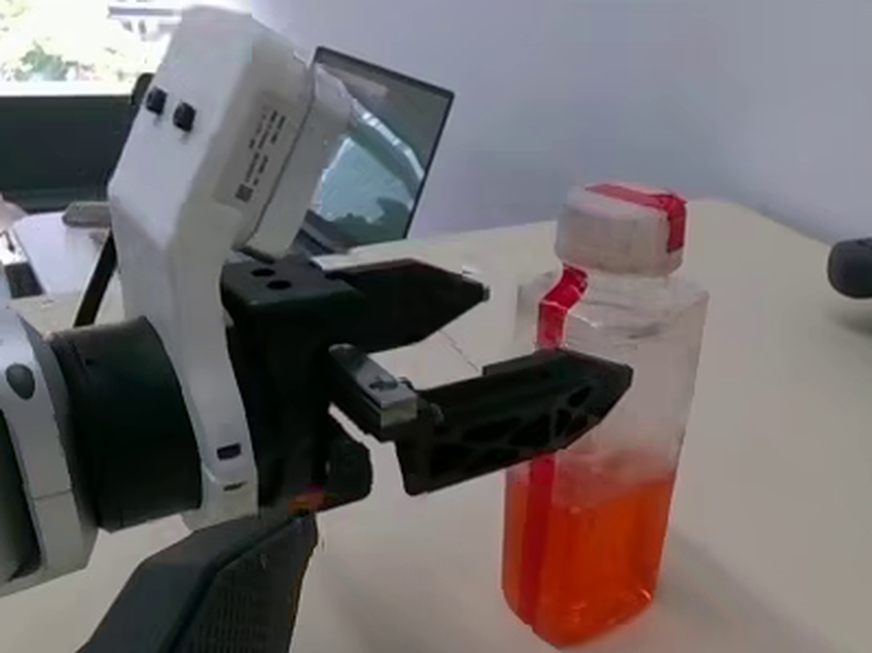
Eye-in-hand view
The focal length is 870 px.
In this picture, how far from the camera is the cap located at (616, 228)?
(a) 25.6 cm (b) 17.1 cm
a
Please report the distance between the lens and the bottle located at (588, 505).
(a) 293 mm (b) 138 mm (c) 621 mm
a
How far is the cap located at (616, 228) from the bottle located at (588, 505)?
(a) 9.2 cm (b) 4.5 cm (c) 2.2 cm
a
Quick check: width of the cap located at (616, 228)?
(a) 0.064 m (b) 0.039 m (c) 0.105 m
b
